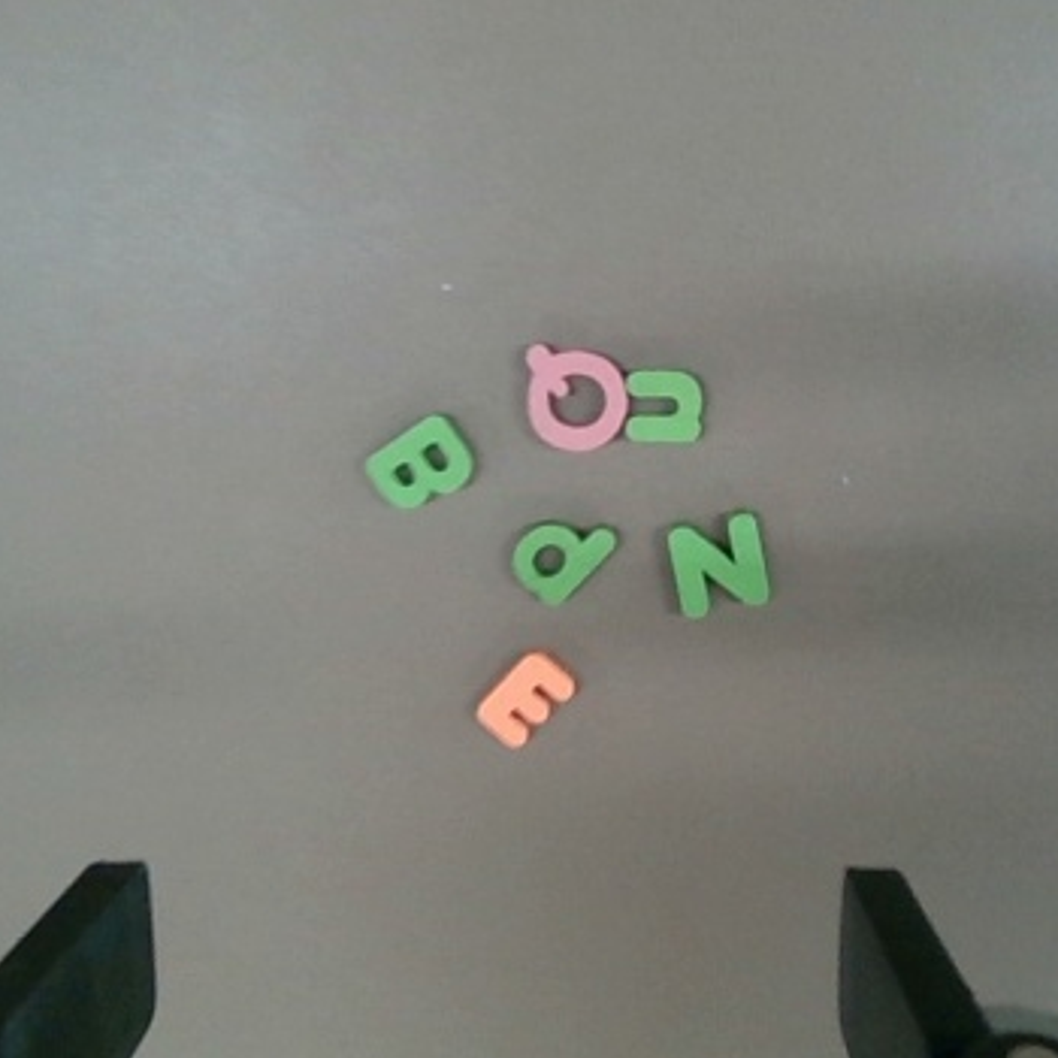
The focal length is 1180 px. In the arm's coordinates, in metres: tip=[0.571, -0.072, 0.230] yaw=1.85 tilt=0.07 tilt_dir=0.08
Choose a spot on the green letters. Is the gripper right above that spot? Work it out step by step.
Green letters: at (590, 548)
Spot straight below the gripper: (548, 563)
Offset right in the picture ≈ 0.015 m
Offset up in the picture ≈ 0.006 m
Picture right, in the arm's axes = (cos(yaw), sin(yaw)) = (cos(1.85), sin(1.85)) = (-0.276, 0.961)
Picture up, in the arm's axes = (-sin(yaw), cos(yaw)) = (-0.961, -0.276)
Move = offset right × picture right + offset up × picture up = 0.015 × (-0.276, 0.961) + 0.006 × (-0.961, -0.276) = (-0.010, 0.013) m
Target = tip + move = (0.571, -0.072) + (-0.010, 0.013) = (0.561, -0.059) m
Length of the move = √((-0.010)² + 0.013²) = 0.016 m
Lined up (within 0.02 m)? 0.016 < 0.02, so yes
